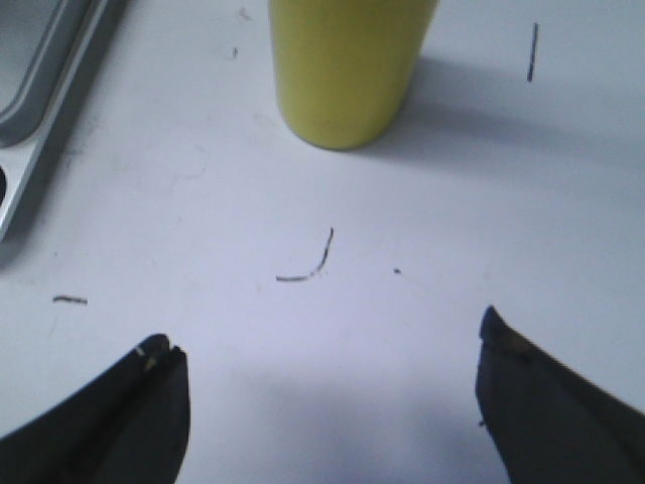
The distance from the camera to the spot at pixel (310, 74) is 0.196 m.
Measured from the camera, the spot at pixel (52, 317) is 0.220 m away.
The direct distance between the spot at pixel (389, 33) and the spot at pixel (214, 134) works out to 0.112 m.
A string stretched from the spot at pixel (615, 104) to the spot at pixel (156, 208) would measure 0.241 m.
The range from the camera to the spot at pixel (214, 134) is 0.249 m.
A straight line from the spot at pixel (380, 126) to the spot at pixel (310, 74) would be 0.057 m long.
